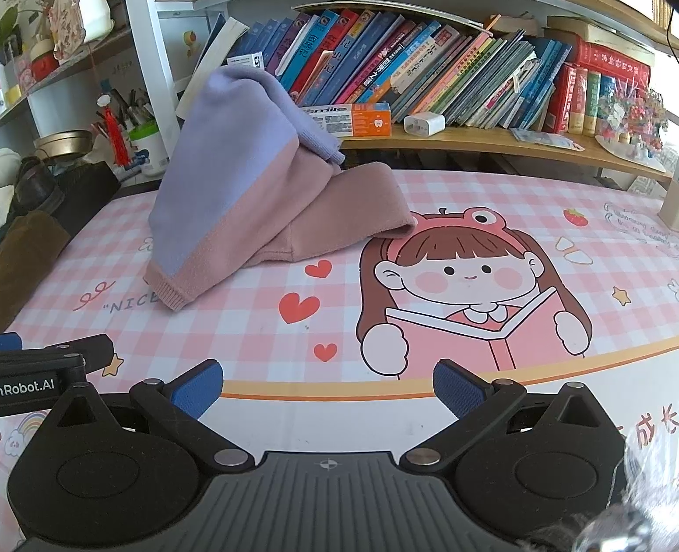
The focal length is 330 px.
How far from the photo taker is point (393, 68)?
413 mm

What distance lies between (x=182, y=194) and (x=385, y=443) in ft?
1.005

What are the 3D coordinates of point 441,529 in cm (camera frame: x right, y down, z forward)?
(1.6, 3.8, 3.7)

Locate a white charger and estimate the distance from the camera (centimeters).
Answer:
[425,124], 41.7 centimeters

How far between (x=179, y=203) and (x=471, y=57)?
0.461 meters

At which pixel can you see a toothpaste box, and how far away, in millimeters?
(355,119), 427 millimeters

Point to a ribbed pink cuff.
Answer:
(171,295)

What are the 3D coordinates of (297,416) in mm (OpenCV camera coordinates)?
(-26, 89, 193)

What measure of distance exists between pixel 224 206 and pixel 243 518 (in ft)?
0.852

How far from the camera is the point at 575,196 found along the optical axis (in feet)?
1.219

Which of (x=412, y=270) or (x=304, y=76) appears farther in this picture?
(x=304, y=76)

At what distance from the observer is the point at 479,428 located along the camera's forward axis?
0.209 feet

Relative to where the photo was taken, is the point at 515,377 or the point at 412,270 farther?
the point at 412,270

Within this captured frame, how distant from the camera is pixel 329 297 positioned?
0.881 feet

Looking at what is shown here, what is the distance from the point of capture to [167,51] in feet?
1.284

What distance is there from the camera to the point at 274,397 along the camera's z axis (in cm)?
20.4

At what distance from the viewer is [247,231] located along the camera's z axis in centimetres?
28.8

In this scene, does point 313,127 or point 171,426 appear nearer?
point 171,426

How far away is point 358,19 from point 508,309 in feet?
1.429

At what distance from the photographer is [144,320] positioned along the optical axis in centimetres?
26.3
